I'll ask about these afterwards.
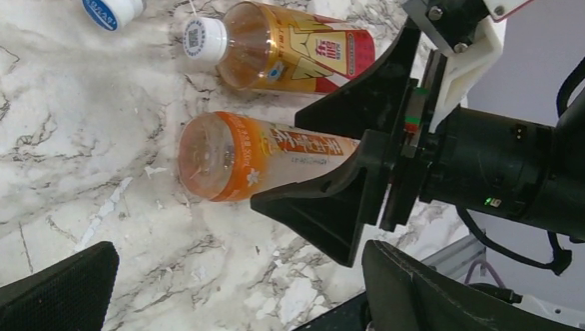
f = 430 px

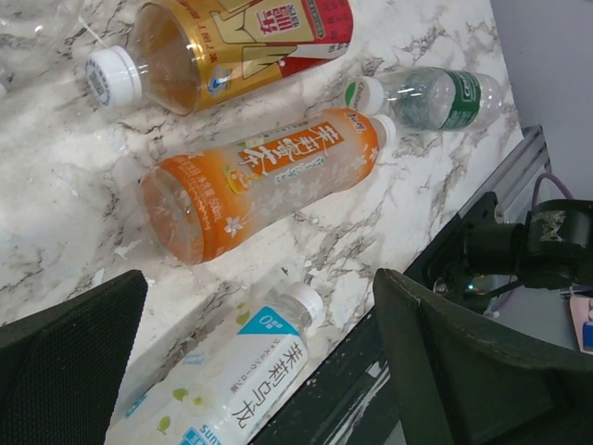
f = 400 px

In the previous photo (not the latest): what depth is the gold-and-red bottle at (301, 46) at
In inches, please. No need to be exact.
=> 13 inches.
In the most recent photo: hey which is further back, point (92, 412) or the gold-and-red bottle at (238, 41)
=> The gold-and-red bottle at (238, 41).
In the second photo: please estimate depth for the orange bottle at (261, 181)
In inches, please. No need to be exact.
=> 9 inches.
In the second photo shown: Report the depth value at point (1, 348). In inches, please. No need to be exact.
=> 3 inches.
